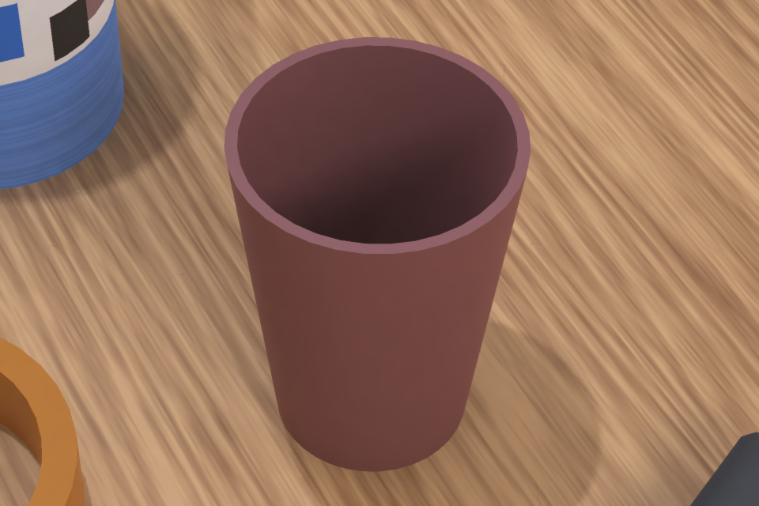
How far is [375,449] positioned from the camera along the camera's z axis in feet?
1.81

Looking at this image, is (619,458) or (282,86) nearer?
(282,86)

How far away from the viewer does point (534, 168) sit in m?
0.64

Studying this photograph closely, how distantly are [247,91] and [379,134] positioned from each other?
0.04 m

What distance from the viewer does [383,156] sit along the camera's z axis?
55.3 cm

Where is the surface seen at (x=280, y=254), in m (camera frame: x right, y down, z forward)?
(-0.022, 0.000, 0.498)

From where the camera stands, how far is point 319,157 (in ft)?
1.80

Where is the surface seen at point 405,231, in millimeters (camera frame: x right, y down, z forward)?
(7, -6, 567)

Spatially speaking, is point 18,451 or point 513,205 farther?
point 18,451

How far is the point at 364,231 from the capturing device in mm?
569

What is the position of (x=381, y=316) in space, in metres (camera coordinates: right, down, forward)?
(0.000, 0.015, 0.505)

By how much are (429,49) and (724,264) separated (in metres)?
0.13

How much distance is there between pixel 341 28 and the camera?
0.67 metres

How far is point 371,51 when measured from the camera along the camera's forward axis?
0.53 metres

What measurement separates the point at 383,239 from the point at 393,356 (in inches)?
2.32

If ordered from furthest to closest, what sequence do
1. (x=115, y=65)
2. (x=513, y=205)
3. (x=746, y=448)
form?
(x=115, y=65) → (x=746, y=448) → (x=513, y=205)

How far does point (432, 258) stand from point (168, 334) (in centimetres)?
12.4

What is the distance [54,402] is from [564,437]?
13.1 centimetres

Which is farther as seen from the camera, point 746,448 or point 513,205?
point 746,448

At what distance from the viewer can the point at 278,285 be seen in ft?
1.67

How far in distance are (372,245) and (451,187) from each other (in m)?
0.07

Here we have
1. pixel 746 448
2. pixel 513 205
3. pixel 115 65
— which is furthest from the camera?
pixel 115 65

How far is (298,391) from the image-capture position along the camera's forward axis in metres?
0.54
